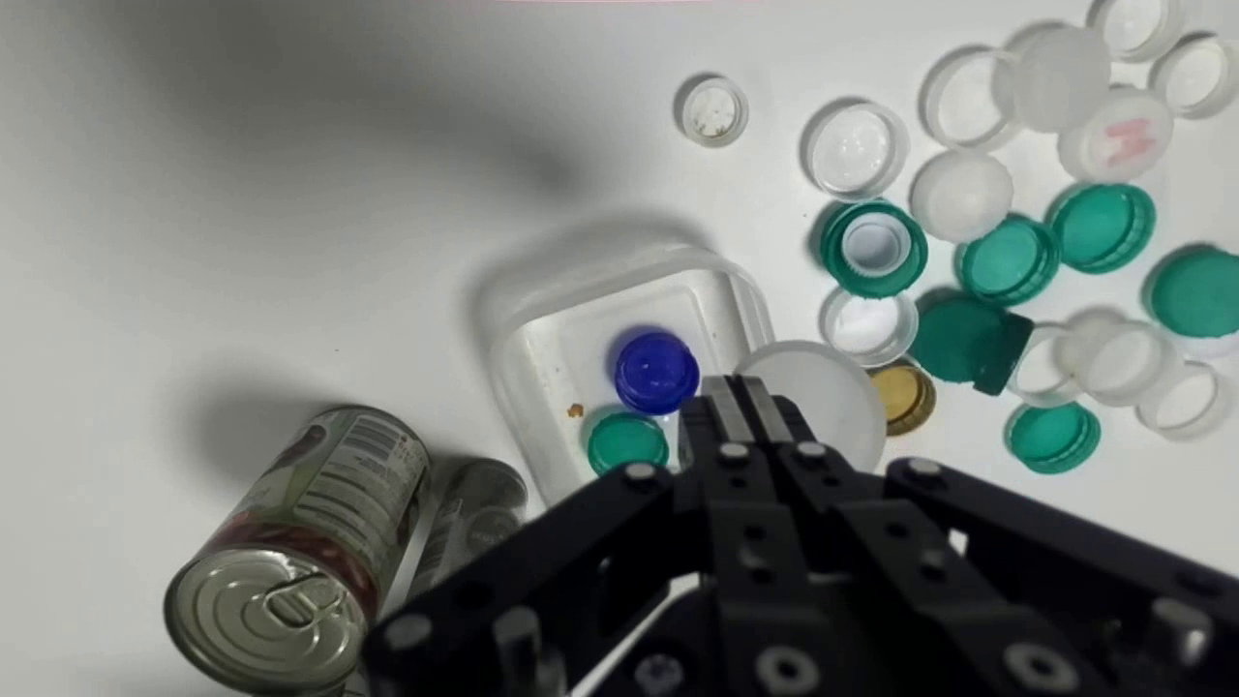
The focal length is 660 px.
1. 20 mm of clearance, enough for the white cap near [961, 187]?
no
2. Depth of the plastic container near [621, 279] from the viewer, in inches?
~12.0 in
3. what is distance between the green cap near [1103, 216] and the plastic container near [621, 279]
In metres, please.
~0.216 m
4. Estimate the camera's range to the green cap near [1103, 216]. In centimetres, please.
~29.4 cm
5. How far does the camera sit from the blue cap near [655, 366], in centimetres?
~31.5 cm
